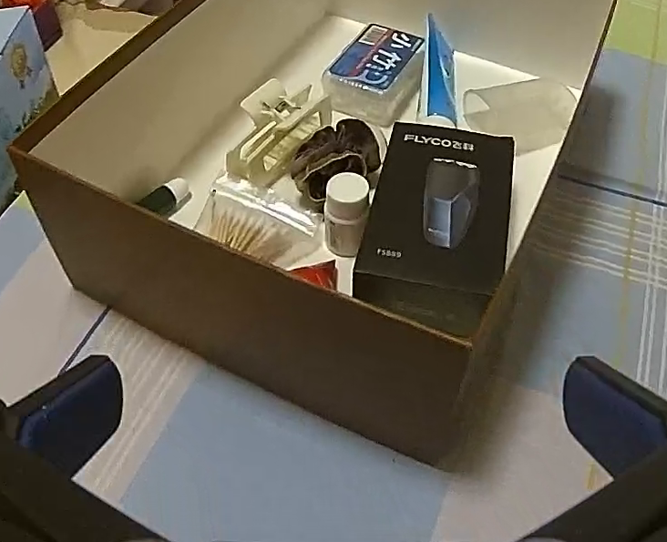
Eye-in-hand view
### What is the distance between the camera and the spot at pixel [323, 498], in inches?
12.7

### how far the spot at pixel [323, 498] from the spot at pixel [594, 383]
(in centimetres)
23.1

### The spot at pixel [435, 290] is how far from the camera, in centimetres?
34.7

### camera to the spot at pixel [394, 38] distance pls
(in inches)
19.9

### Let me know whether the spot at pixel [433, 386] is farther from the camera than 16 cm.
Yes

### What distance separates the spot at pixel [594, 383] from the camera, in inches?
4.6

